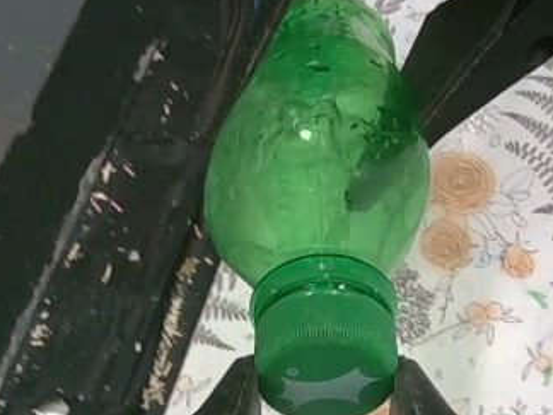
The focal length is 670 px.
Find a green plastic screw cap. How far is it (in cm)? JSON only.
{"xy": [323, 308], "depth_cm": 13.1}
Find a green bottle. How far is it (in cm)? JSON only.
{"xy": [320, 175], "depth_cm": 15.3}
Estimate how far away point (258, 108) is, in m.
0.165
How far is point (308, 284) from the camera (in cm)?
13.7
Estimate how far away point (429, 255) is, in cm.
36.7
